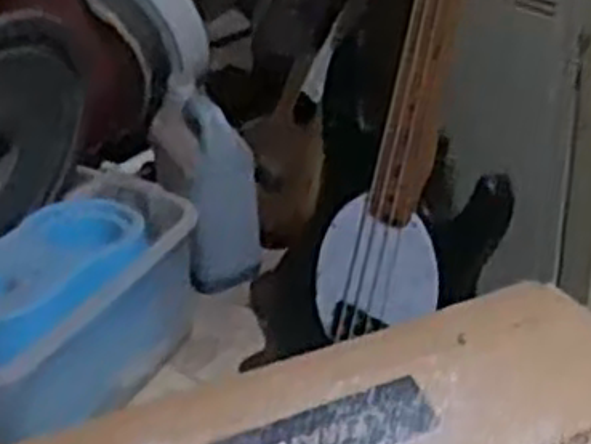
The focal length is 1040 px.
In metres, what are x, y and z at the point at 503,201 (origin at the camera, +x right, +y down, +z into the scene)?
(0.234, -0.023, 1.157)

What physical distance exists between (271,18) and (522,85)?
679mm

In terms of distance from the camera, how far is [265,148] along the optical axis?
1.772 metres

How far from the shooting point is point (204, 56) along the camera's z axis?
6.098 feet

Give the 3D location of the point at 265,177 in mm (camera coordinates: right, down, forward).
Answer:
(-48, -73, 1714)

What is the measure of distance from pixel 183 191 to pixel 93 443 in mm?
762

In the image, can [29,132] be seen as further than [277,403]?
Yes

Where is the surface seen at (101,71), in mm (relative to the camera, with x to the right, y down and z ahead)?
(-313, -247, 1749)

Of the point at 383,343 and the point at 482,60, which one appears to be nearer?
the point at 383,343

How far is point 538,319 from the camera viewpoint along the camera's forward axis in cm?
94.7

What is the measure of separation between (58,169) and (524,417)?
88.4 cm

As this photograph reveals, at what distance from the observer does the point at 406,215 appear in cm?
119.4

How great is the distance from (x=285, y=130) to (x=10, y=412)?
65.6cm

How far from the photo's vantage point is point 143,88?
1770mm

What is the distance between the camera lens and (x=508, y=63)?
4.304 feet

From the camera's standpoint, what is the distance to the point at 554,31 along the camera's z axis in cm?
124.7

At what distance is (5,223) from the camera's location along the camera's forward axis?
4.874ft

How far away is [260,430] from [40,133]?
698 millimetres

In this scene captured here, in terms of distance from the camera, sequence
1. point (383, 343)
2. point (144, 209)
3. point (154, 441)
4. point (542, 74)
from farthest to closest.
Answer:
1. point (144, 209)
2. point (542, 74)
3. point (383, 343)
4. point (154, 441)

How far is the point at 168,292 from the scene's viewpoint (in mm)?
1492

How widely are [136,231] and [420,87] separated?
528 mm

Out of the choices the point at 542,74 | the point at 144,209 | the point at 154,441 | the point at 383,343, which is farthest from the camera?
the point at 144,209
